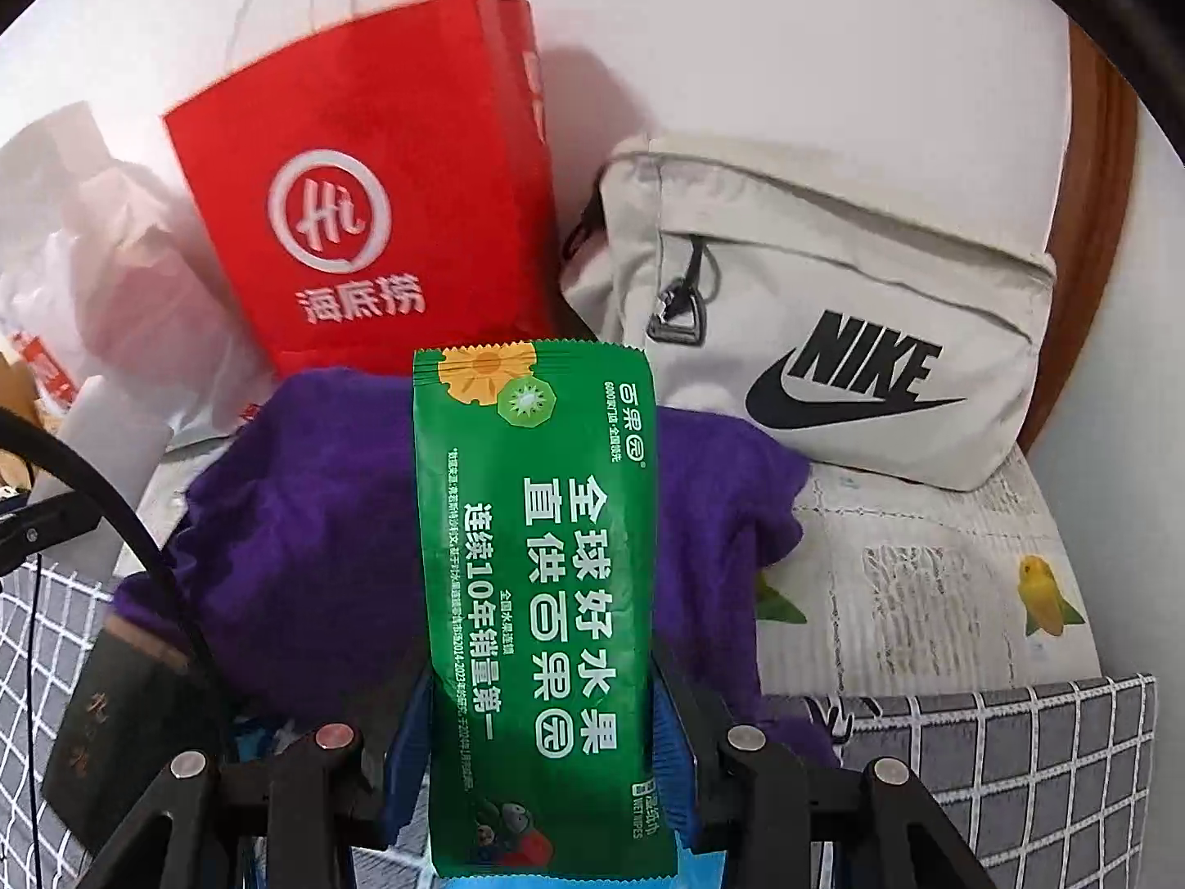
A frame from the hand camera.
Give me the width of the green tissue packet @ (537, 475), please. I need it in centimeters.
About 4.4 centimeters.
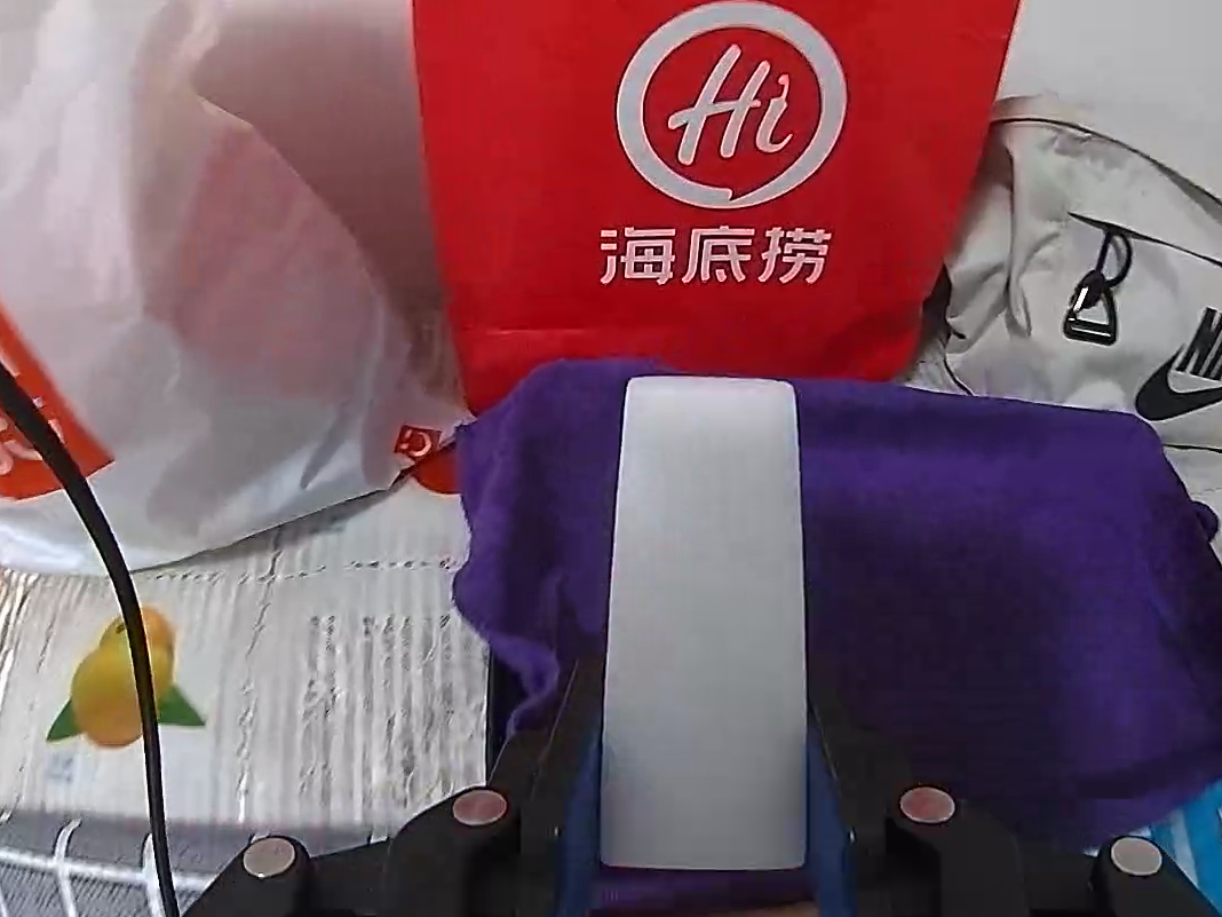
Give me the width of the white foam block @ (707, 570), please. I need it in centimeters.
About 3.0 centimeters.
